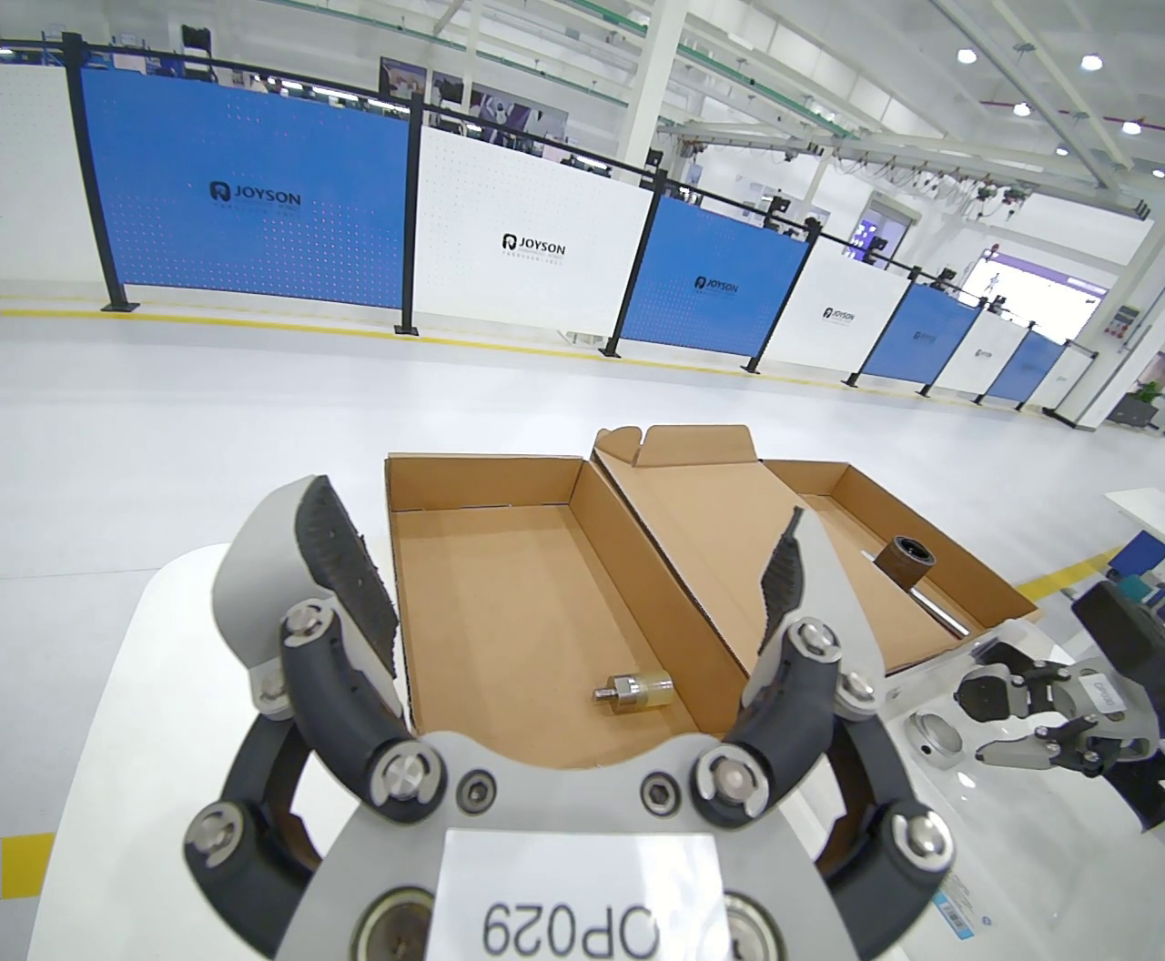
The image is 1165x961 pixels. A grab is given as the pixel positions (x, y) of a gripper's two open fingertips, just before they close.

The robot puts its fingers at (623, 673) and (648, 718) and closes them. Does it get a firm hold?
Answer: Yes

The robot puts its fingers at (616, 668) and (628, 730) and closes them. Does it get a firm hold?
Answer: Yes

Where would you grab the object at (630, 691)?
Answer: [[623, 670], [641, 723]]

